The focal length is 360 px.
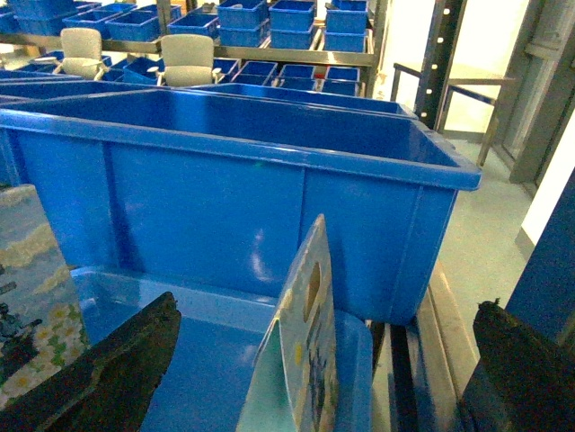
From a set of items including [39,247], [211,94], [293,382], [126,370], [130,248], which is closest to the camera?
[126,370]

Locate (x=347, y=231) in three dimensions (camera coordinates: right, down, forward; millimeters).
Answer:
(49, 7, 332)

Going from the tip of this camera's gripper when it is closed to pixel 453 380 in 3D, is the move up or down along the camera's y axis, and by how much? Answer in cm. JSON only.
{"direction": "down", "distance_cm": 10.8}

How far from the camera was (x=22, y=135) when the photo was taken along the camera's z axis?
0.35 metres

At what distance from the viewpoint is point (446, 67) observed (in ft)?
2.26

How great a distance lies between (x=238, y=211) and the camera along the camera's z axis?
34.2 centimetres

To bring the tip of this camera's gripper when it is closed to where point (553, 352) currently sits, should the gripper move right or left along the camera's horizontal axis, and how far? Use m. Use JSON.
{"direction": "right", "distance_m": 0.048}

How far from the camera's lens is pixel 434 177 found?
0.951 ft

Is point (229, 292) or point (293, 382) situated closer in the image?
point (293, 382)

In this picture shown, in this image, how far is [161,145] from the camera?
0.32m

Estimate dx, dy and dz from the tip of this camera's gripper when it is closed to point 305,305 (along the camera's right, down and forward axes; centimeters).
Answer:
(-0.3, 2.0, 8.9)

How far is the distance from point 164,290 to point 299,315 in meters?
0.25

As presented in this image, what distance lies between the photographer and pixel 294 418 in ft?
0.55

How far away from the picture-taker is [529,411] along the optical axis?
8.0cm

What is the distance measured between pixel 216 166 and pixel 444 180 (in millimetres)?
195

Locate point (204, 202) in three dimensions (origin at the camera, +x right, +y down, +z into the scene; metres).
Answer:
(-0.086, -0.021, 0.345)

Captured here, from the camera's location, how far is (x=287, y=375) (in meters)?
0.16

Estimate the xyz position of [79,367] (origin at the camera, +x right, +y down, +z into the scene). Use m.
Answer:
(-0.042, 0.028, 0.070)

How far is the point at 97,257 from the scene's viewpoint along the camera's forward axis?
401mm

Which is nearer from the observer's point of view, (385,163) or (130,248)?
(385,163)

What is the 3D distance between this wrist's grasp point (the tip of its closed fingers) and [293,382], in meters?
0.08

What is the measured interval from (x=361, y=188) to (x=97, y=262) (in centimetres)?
30.4

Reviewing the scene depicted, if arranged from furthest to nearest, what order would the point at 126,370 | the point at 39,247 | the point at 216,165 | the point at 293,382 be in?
the point at 216,165 > the point at 39,247 > the point at 293,382 > the point at 126,370

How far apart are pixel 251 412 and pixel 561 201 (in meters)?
0.19

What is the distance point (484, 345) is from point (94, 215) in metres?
0.39

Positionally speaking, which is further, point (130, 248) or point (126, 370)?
point (130, 248)

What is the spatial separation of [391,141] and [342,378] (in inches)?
16.83
